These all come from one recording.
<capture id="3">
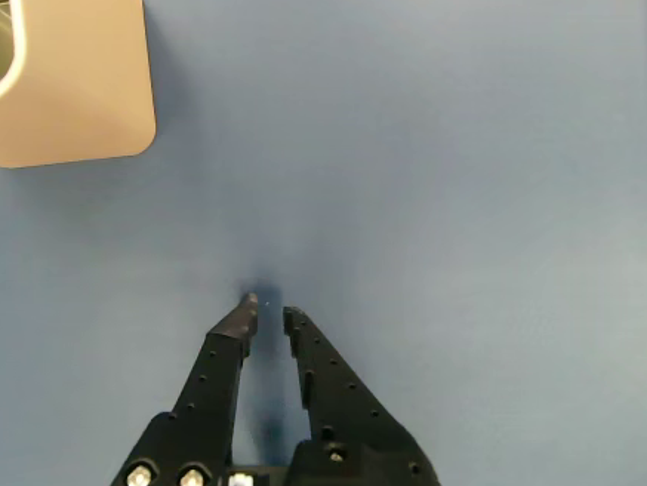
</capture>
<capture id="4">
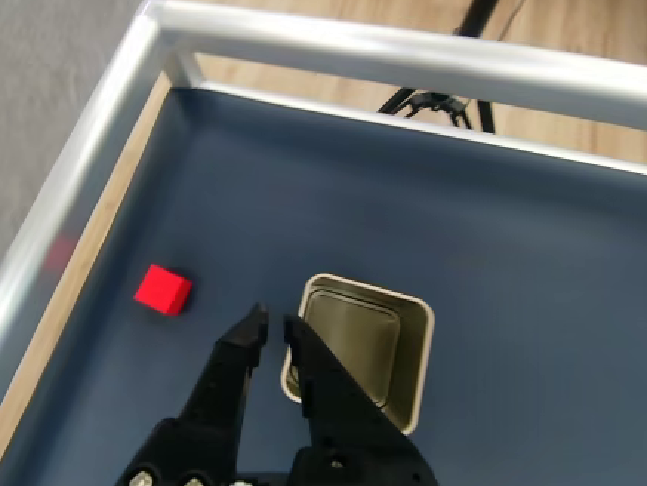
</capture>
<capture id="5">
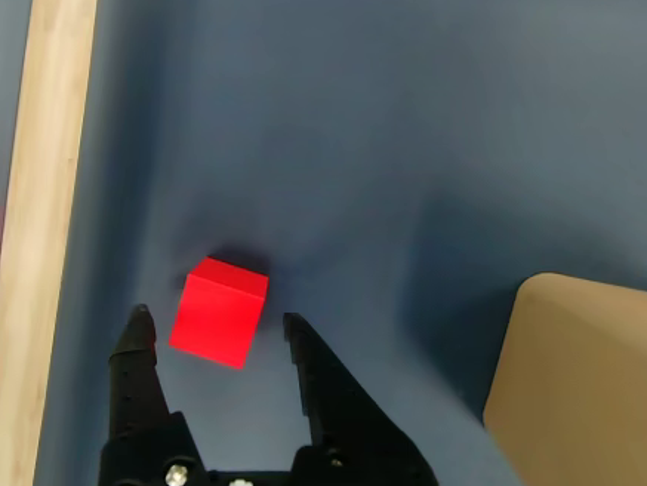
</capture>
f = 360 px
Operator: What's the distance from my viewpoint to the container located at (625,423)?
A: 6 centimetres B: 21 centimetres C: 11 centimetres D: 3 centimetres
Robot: C
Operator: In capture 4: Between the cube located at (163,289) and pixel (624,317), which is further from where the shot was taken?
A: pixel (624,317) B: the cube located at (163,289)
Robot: A
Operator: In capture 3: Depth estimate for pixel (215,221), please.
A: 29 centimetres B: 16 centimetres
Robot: B
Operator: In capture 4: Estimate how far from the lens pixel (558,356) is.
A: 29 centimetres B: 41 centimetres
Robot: A
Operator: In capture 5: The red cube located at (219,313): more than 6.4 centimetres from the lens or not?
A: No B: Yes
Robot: B
